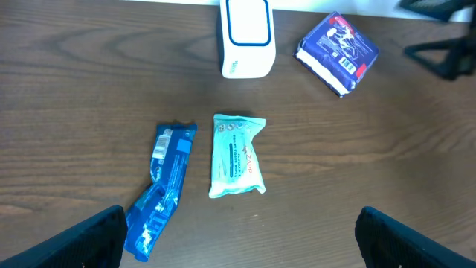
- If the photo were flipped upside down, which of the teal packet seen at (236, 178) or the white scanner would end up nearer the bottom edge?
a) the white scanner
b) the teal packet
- a)
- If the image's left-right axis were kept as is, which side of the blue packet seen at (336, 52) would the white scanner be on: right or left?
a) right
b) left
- b)
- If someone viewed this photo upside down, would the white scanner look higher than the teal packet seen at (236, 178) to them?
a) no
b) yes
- a)
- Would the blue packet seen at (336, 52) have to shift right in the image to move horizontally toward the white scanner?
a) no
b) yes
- a)
